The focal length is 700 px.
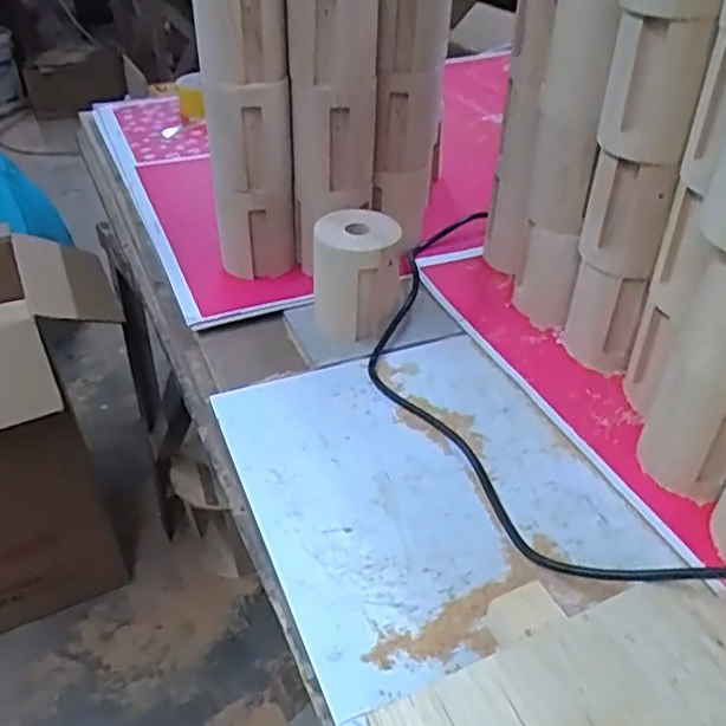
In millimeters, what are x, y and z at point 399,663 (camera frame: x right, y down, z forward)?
(21, 178, 416)

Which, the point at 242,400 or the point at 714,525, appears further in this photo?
the point at 242,400

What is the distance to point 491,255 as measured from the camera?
0.79 m

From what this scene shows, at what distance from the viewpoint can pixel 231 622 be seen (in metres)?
1.18

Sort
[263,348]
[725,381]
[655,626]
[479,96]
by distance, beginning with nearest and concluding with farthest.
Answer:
[655,626], [725,381], [263,348], [479,96]

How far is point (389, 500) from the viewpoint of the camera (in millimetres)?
516

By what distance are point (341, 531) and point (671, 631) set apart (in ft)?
0.70

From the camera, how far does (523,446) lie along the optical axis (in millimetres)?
562

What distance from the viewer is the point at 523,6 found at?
0.65m

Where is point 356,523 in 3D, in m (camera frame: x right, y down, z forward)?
(-0.005, 0.114, 0.497)

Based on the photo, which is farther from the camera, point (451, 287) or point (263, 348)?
point (451, 287)

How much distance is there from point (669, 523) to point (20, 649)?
1.04m

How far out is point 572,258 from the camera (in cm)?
64.8

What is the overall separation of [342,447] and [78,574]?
2.641 ft

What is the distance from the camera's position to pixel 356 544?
0.48 metres

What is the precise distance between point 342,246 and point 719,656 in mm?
423

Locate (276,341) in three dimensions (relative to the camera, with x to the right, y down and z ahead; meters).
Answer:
(-0.085, -0.021, 0.688)

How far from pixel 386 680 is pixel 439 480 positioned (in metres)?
0.17

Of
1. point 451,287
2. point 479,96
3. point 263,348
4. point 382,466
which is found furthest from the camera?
point 479,96

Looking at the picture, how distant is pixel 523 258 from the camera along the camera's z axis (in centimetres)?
72.2

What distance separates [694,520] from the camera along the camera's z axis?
0.51 m

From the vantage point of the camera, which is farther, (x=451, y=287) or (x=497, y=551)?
(x=451, y=287)

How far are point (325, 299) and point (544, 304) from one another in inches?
8.66
